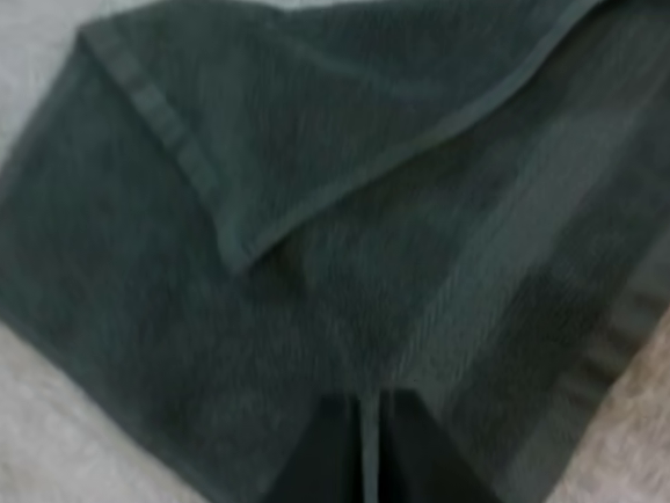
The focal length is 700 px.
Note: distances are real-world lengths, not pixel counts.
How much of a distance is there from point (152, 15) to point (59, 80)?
0.054 m

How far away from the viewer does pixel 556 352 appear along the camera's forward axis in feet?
0.815

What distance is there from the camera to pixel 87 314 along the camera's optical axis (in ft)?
1.008

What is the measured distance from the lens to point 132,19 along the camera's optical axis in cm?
32.0

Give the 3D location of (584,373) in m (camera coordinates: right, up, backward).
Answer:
(0.088, -0.043, -0.250)

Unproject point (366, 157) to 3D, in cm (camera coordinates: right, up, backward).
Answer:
(1.2, 3.6, -27.0)

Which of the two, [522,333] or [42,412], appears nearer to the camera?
[522,333]

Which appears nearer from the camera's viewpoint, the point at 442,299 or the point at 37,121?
the point at 442,299

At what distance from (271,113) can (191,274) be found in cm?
7.3

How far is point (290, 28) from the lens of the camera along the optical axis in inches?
11.45

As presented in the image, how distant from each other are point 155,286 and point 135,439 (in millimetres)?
66

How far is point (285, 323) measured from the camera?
27.0 cm

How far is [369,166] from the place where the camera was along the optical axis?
10.58 inches

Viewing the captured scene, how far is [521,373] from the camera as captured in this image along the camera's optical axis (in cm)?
24.9

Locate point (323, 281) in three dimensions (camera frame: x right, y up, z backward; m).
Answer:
(-0.004, -0.011, -0.265)

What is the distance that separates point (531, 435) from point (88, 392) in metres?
0.185

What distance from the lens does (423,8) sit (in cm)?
27.9

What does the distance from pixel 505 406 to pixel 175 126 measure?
171 mm

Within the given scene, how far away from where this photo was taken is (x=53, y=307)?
0.316 metres

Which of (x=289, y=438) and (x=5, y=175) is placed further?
(x=5, y=175)

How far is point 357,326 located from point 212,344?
6.1 centimetres
